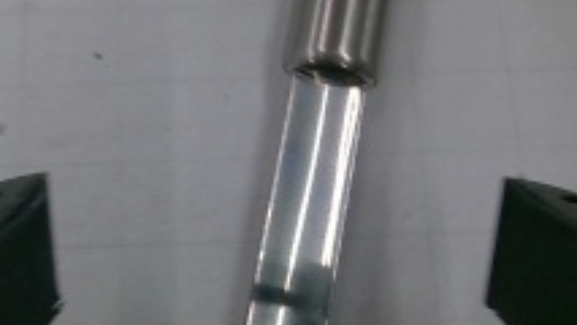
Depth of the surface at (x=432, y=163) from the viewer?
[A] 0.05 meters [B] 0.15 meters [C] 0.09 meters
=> B
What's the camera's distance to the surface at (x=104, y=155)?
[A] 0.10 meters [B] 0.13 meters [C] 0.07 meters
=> B
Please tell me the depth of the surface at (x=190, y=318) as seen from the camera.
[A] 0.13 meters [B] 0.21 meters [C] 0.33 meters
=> A
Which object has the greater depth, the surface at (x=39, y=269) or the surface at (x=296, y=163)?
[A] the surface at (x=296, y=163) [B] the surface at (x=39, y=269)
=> A
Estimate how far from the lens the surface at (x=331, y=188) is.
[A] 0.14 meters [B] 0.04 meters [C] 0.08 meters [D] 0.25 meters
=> A
